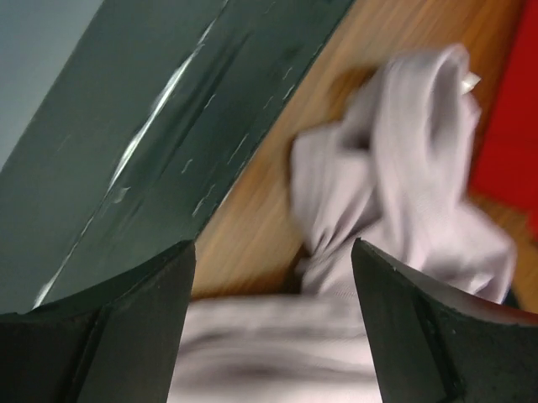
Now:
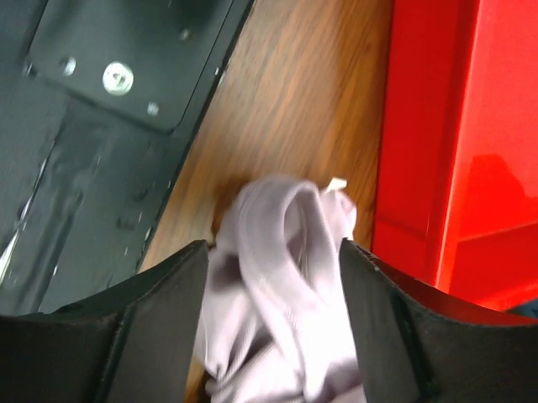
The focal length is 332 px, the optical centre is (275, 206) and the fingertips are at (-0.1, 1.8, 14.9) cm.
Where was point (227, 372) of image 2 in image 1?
[330, 243]
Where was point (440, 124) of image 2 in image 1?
out of view
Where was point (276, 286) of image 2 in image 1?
[403, 156]
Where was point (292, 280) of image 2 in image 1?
[421, 153]
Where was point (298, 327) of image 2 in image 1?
[413, 205]
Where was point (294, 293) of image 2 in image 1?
[419, 168]
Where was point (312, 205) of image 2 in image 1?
[453, 81]
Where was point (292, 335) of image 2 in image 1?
[403, 214]
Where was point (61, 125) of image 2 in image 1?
out of view
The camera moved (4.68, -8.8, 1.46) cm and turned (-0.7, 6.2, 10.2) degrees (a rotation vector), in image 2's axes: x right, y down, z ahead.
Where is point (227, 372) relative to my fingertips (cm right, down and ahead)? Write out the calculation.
In image 1: (330, 243)
Lens distortion: small
Without the rotation = (330, 243) rotated by (0.7, -6.2, -10.2) degrees = (299, 231)
Parallax in y = 231 − 372 = -141 px
Pixels from centre = 231 − 206 = 25 px
Depth = (focal length × move down − pixels from centre × move ahead) ÷ parallax = (332 × (-8.8) − 25 × 1.46) ÷ (-141) = (-2921.6 − 36.5) ÷ (-141) = -2958.1 ÷ (-141) = 21.0 cm
Right of the camera = (x − centre x) × depth ÷ focal length = (227 − 275) × 21.0 ÷ 332 = -3.0 cm
Down from the camera = (y − centre y) × depth ÷ focal length = (372 − 206) × 21.0 ÷ 332 = 10.5 cm
From the fingertips = (right, down, depth) − fingertips = (-3.0, 10.5, 21.0) − (-0.1, 1.8, 14.9) = (-2.9, 8.7, 6.1) cm
Between the fingers? no
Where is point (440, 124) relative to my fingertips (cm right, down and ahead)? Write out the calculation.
In image 1: out of view, so can't triangulate
Depth by eye ≈ 18.2 cm
Right of the camera = (x − centre x) × depth ÷ focal length = (440 − 275) × 18.2 ÷ 332 = 9.0 cm
Down from the camera = (y − centre y) × depth ÷ focal length = (124 − 206) × 18.2 ÷ 332 = -4.5 cm
From the fingertips = (right, down, depth) − fingertips = (9.0, -4.5, 18.2) − (-0.1, 1.8, 14.9) = (9.1, -6.3, 3.3) cm
Between the fingers? no
